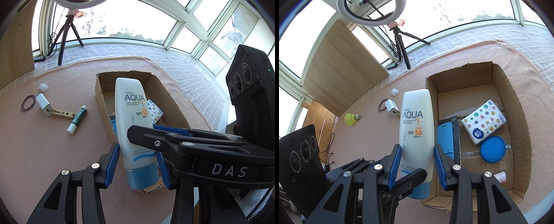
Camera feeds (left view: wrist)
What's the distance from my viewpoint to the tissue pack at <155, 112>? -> 0.258 metres
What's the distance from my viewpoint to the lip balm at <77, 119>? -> 0.195 metres
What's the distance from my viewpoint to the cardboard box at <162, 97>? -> 0.287 metres
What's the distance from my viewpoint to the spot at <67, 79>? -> 0.251 metres
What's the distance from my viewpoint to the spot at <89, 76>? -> 0.287 metres
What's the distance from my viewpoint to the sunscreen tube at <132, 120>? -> 0.119 metres
